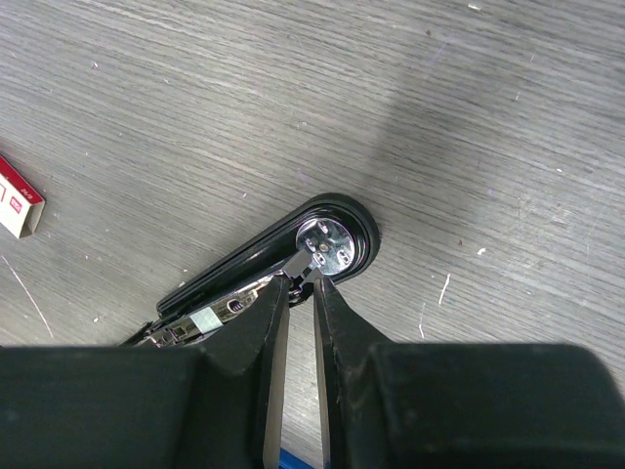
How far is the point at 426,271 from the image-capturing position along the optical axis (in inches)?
6.83

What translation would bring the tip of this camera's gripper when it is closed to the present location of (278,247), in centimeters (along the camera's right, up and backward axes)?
(-1.2, 1.4, -3.8)

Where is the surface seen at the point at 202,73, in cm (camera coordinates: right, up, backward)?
(-4.8, 7.6, -17.5)

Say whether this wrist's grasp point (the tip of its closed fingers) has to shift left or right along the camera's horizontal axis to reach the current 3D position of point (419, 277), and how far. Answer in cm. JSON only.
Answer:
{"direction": "right", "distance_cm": 5.4}

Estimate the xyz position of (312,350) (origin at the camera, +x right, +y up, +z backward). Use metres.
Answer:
(0.003, -0.064, -0.220)

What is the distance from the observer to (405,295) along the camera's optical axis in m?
0.183

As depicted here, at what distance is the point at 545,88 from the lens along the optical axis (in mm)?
129

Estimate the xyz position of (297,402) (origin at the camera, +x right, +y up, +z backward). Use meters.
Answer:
(-0.006, -0.104, -0.243)

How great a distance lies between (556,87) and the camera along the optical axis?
0.128 meters

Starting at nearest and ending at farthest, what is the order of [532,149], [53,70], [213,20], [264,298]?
[264,298]
[532,149]
[213,20]
[53,70]

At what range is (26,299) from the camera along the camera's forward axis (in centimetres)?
32.0

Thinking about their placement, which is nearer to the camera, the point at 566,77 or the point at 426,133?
the point at 566,77

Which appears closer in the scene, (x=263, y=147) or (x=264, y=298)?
(x=264, y=298)

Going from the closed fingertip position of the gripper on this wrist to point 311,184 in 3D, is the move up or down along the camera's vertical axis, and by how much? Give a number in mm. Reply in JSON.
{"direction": "up", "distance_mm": 43}

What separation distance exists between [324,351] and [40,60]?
0.232 m

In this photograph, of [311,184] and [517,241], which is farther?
[311,184]

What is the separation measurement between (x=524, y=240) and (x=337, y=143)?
0.282ft

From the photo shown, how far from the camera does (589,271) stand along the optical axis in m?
0.148

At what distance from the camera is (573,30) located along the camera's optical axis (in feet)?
0.396

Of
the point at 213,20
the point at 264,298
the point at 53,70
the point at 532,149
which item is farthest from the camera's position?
the point at 53,70

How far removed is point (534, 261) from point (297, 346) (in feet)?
0.430

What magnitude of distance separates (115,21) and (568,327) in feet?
0.810

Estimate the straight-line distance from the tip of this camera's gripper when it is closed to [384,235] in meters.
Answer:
0.048

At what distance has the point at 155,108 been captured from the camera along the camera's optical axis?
0.193 meters

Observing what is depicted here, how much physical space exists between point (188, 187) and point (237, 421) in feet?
0.550

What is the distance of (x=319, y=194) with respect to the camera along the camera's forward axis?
0.582 ft

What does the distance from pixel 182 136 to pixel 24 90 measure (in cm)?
11.1
